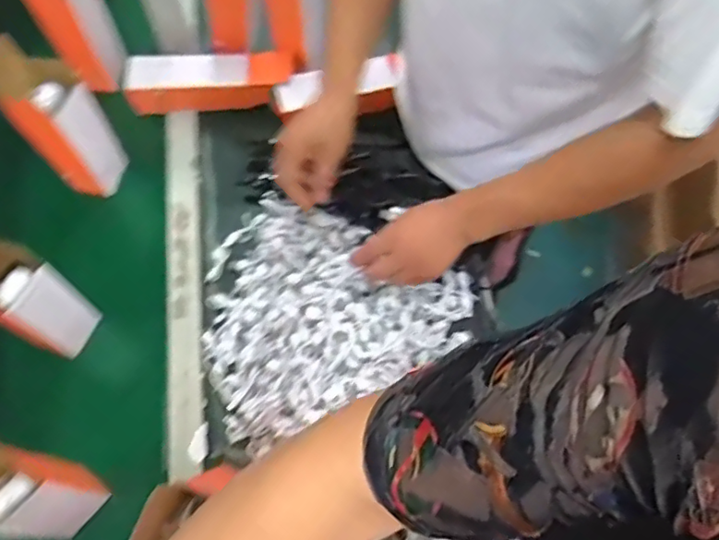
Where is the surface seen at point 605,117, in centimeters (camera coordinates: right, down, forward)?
(24.3, -15.0, 57.3)

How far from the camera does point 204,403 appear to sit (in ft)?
2.42

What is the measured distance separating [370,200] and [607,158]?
1.206ft

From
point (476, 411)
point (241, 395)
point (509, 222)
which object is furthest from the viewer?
point (241, 395)

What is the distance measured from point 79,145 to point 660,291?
75.1cm

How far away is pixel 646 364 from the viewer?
0.653 ft

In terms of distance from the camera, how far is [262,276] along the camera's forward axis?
0.77 meters

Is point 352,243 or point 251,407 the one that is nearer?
point 251,407

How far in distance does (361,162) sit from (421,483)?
680 millimetres

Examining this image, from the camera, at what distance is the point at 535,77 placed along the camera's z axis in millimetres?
586

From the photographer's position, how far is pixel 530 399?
244 millimetres

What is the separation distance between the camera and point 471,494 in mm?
261

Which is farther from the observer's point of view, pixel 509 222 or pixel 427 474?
pixel 509 222

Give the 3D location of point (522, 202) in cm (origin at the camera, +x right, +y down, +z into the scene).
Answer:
(18.0, -7.3, 63.4)

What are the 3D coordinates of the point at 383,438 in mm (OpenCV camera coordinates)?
(13, 90, 297)

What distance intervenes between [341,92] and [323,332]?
0.29 m

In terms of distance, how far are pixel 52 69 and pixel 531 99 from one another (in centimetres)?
60.6

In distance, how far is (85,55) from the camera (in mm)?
843

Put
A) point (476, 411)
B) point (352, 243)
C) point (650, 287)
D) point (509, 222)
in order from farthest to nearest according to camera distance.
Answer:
point (352, 243) > point (509, 222) > point (476, 411) > point (650, 287)

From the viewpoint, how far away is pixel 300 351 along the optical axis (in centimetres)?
71.7

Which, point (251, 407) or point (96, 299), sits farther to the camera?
point (96, 299)

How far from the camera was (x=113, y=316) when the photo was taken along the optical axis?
0.88 m

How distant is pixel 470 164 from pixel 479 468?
0.56 metres
